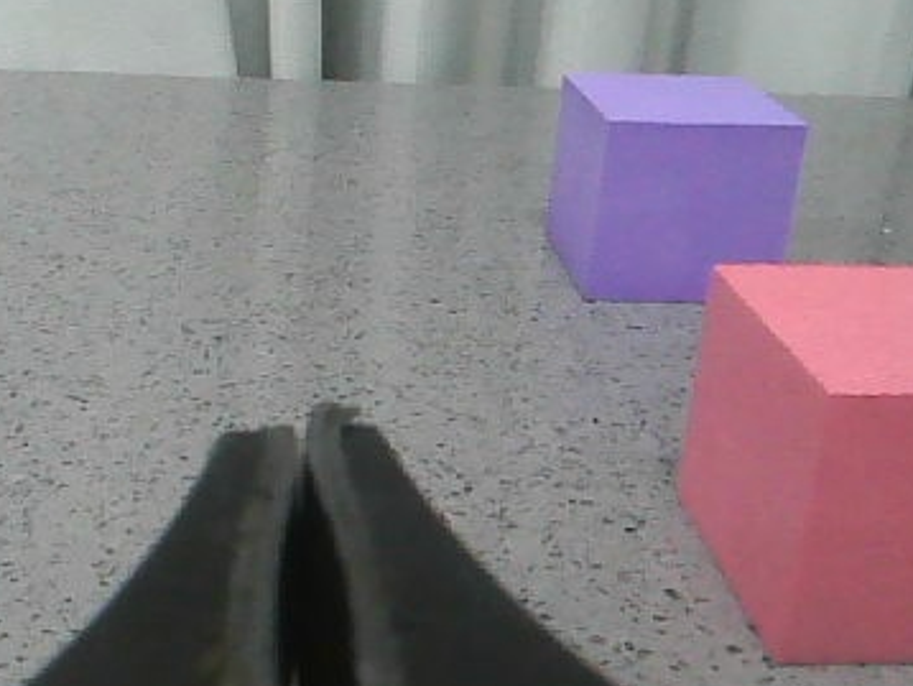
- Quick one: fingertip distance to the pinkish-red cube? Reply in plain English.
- It's 15.6cm.
